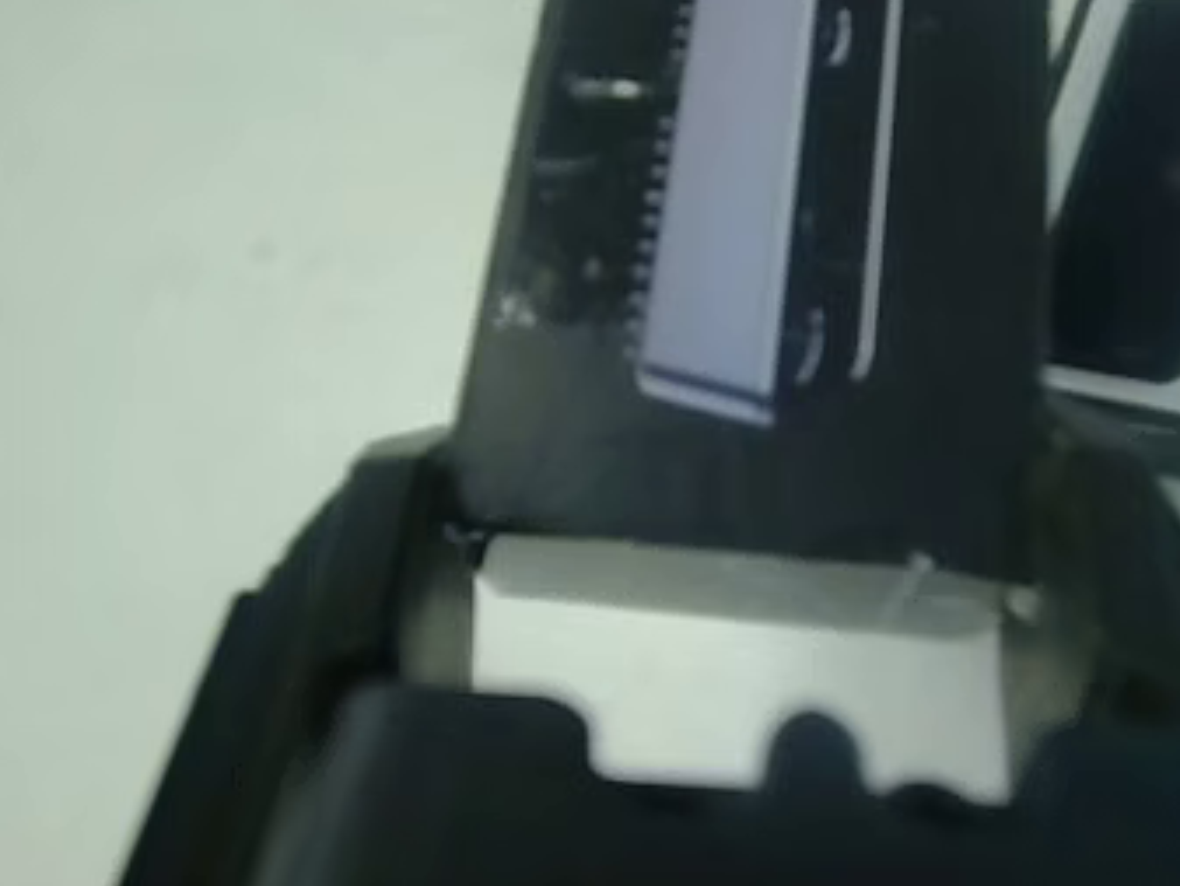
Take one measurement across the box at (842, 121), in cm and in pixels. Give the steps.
True size ≈ 5.4 cm
Edges: (526, 90), (1042, 141)
Size in pixels = √((1042 − 526)² + (141 − 90)²) = 519 px
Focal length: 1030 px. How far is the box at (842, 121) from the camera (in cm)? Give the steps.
Distance from the camera = focal length × true size / size in pixels = 1030 × 5.4 / 519 = 10.7 cm
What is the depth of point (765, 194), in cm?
10.3
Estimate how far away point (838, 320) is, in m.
0.100
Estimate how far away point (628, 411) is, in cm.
9.8
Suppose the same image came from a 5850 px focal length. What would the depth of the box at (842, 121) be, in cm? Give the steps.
Distance from the camera = focal length × true size / size in pixels = 5850 × 5.4 / 519 = 60.9 cm
